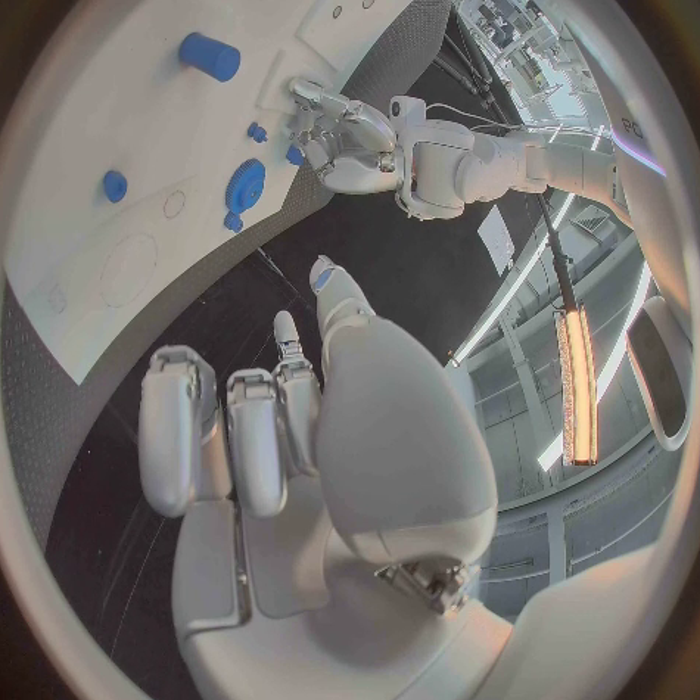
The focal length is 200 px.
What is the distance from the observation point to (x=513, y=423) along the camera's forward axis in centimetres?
208.4

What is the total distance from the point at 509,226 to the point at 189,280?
1.544m

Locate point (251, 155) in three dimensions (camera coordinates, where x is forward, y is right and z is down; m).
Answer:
(0.169, -0.113, -0.181)

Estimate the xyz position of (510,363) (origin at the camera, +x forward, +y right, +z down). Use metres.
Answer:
(2.268, 2.266, 0.148)

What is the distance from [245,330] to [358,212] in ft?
2.290

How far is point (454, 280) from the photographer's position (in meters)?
1.021

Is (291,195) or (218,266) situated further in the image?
(291,195)

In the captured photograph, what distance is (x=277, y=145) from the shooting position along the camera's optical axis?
0.652 feet

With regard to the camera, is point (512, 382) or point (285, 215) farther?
point (512, 382)

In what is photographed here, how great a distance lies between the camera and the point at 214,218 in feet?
0.612

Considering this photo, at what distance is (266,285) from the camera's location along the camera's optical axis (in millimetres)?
840

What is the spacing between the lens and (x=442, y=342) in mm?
1118

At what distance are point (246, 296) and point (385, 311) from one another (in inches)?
27.07

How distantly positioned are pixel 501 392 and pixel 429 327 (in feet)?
7.117

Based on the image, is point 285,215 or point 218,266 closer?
point 218,266

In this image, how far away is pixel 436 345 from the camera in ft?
3.667

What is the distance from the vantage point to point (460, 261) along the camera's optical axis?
991 millimetres
